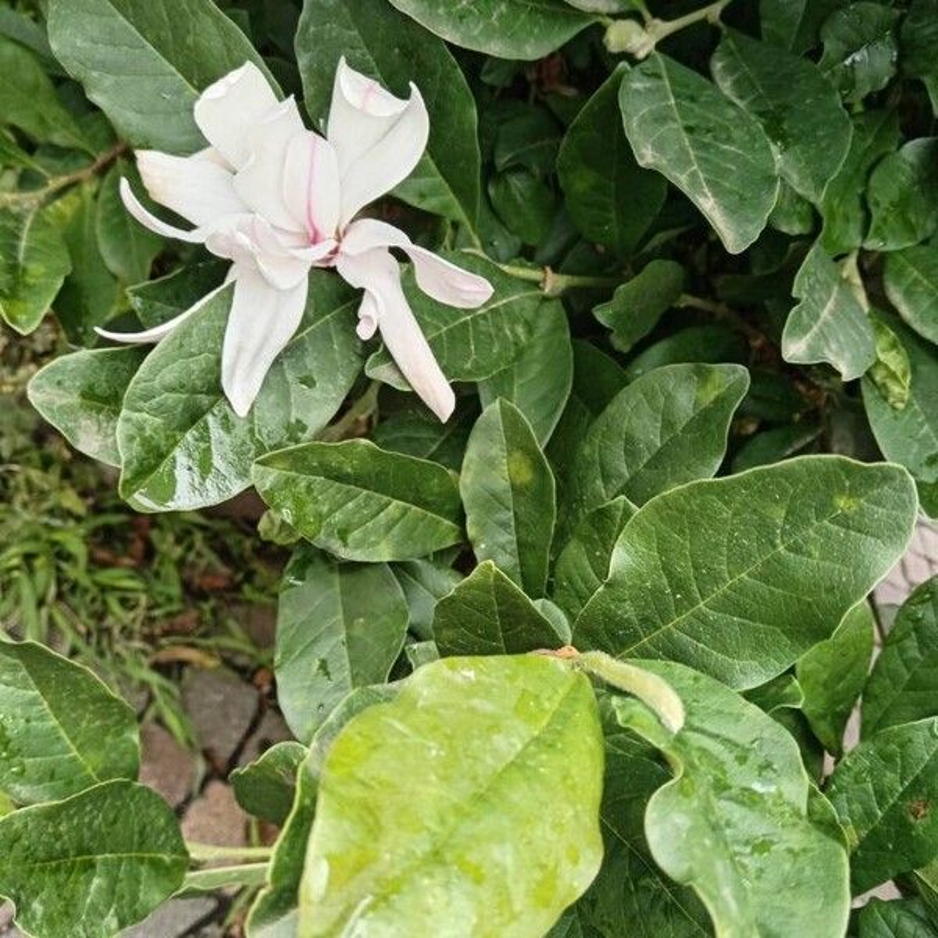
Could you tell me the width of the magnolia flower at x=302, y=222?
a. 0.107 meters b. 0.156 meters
a
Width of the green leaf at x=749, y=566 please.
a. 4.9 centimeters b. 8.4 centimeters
a
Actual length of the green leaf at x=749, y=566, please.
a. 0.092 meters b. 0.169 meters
a
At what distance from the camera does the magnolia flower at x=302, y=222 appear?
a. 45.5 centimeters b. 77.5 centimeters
a
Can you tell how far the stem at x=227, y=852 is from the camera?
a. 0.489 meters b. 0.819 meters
a
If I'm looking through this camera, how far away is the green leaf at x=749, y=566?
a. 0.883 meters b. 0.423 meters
b
